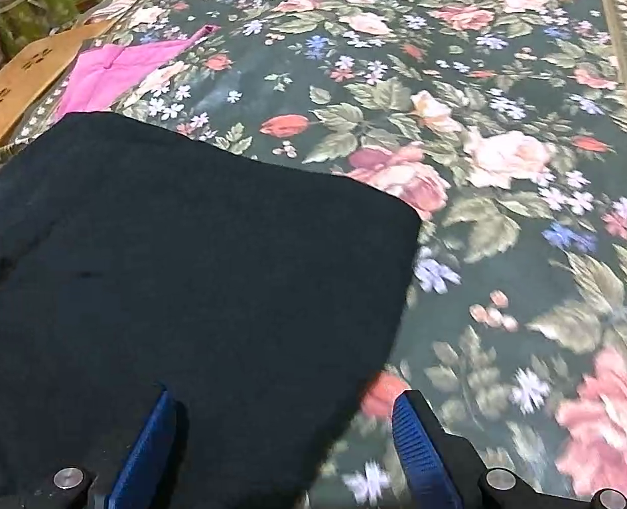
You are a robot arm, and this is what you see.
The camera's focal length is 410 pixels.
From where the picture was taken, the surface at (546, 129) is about 0.222 m away.
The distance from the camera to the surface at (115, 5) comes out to 0.800 m.
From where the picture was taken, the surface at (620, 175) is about 0.178 m away.
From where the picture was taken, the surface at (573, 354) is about 0.129 m away.
